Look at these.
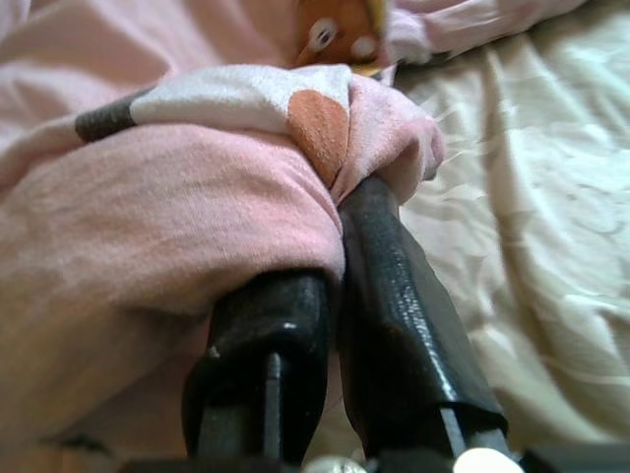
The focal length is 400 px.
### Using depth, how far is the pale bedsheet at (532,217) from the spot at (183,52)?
193 millimeters.

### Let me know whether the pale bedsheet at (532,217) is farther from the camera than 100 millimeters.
Yes.

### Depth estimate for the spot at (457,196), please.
221 millimeters.

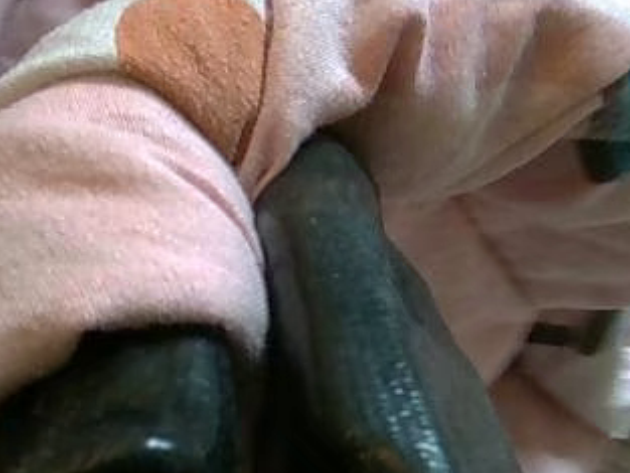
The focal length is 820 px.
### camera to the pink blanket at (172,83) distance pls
79 millimeters.

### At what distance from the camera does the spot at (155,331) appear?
57 millimeters.

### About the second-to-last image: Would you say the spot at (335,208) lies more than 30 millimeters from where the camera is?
Yes.

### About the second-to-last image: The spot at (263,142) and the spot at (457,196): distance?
176 millimeters.

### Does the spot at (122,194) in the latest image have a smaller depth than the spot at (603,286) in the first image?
Yes.

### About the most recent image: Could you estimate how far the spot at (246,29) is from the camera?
84 millimeters.

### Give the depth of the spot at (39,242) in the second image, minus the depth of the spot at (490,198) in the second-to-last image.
-161 millimeters.

